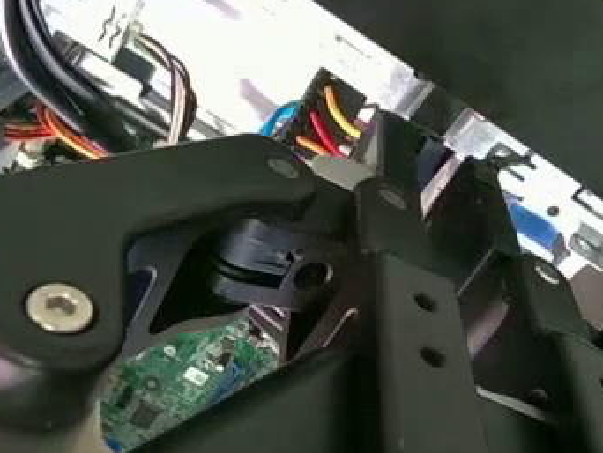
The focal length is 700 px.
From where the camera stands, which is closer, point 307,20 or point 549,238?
point 307,20

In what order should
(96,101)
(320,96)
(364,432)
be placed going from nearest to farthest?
(364,432) → (320,96) → (96,101)

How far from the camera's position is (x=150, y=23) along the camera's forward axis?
0.341 meters

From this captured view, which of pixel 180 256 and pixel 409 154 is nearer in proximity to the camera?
pixel 180 256

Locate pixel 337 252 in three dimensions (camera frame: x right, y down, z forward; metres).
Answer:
(0.006, 0.004, 0.113)

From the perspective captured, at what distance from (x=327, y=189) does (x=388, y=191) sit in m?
0.013

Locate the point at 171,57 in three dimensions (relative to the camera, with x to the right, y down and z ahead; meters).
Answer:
(-0.054, -0.072, 0.301)

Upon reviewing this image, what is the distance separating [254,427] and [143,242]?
28 mm

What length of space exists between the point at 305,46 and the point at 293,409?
0.101 m

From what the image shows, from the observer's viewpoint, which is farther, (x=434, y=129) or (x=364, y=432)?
(x=434, y=129)

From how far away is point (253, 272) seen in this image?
0.109 meters

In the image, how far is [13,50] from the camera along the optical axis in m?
0.218

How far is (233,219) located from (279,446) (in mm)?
39

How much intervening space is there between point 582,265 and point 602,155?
4.7 centimetres

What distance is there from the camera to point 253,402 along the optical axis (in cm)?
7.4

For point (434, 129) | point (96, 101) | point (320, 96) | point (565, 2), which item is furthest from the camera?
point (96, 101)

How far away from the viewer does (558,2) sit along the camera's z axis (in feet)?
0.452

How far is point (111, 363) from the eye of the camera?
0.071m

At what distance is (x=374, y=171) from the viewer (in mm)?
135

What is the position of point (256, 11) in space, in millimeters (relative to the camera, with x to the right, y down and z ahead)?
(-10, -47, 154)

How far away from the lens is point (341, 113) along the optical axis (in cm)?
18.4

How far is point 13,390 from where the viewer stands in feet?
0.222

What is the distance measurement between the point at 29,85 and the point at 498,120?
6.12 inches
